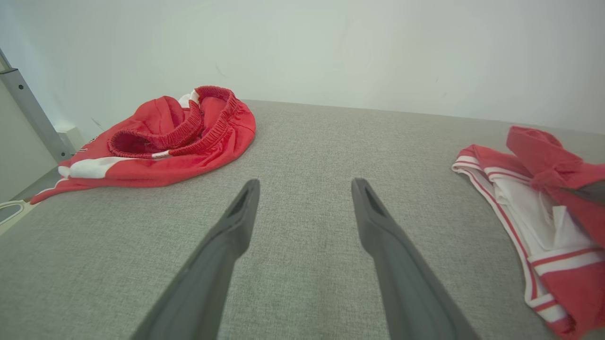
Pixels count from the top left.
- What's the camera depth reading for the elastic waistband at [165, 137]? Round it.
- 26 centimeters
- Does point [340, 37] lie farther from the camera than point [169, 267]?
- yes
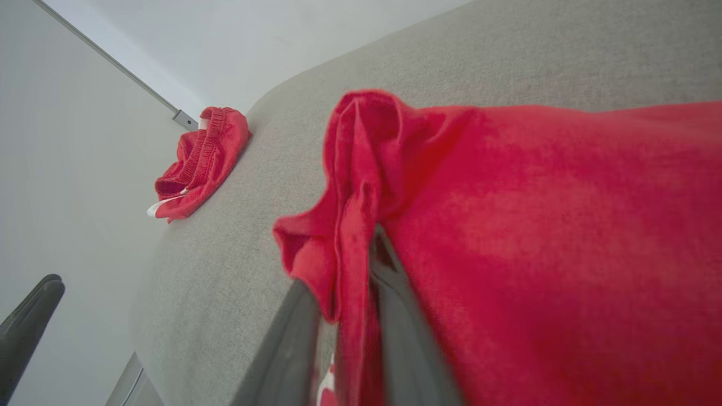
- What's the camera depth reading for point [249, 234]? Round it.
- 25 centimeters
- Does point [275, 203] lie farther from the camera than the elastic waistband at [203, 157]?
- no
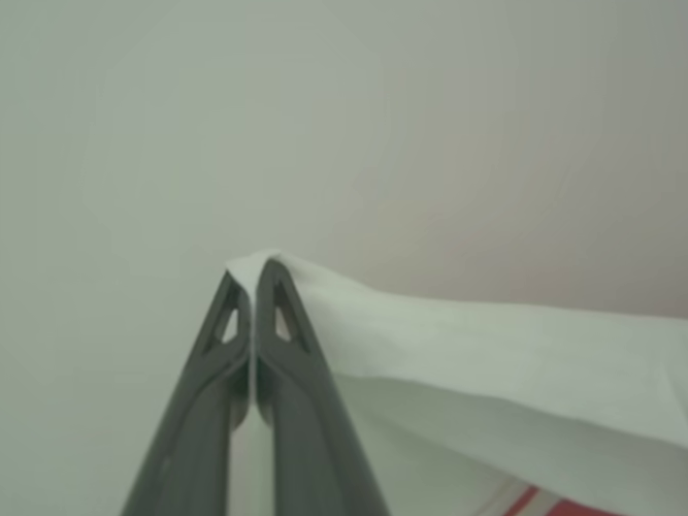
- What's the camera depth reading for point [214, 64]? Round it.
- 27 centimeters
- Does point [388, 133] lie farther from the camera than point [33, 45]?
- yes
